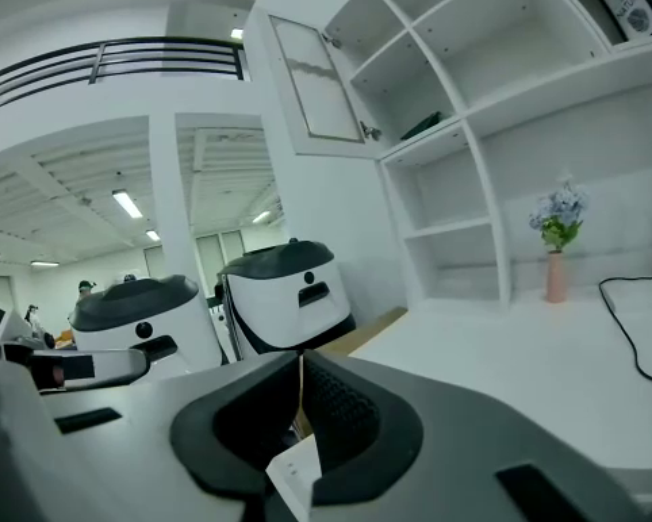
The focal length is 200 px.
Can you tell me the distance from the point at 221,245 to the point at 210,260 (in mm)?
383

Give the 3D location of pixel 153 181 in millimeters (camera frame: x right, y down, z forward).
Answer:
(-1175, -546, 1060)

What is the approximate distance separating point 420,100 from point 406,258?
0.58 meters

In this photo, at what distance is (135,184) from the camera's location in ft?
6.79

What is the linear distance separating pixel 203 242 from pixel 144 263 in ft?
5.75

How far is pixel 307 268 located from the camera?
2.811 feet

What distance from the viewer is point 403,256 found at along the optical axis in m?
0.63

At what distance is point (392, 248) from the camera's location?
92.6 centimetres

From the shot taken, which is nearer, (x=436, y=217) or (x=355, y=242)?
(x=436, y=217)

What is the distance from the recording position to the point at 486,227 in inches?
23.76

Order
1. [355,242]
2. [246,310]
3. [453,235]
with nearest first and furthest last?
[453,235]
[246,310]
[355,242]

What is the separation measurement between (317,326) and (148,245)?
4960 mm

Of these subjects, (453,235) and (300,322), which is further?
(300,322)

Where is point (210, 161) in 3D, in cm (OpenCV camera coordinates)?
(-158.2, -138.9, 238.2)

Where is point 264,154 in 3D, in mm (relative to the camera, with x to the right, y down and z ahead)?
(-903, -1607, 2764)

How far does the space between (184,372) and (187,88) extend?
2.08 meters

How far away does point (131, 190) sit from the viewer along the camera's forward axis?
2.14 metres

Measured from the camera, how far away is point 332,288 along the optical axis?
92.8 centimetres

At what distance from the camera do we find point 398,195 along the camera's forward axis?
2.045 feet

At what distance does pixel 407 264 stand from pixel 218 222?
386.8 centimetres

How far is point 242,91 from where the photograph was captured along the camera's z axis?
1480 millimetres

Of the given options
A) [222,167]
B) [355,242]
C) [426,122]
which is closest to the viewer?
[426,122]

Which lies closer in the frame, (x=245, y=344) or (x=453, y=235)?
(x=453, y=235)
